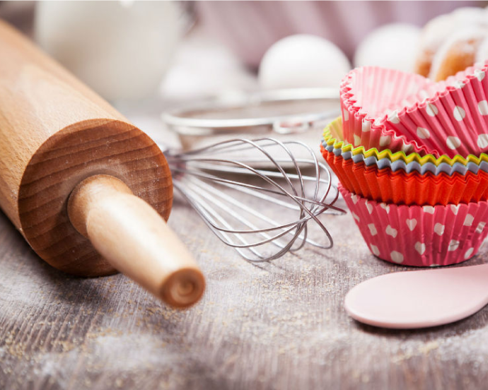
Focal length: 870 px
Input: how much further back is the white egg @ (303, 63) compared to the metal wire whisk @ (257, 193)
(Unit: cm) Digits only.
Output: 8.7
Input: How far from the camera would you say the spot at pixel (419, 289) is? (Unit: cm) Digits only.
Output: 29.7
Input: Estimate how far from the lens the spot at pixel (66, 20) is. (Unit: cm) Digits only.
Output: 48.8
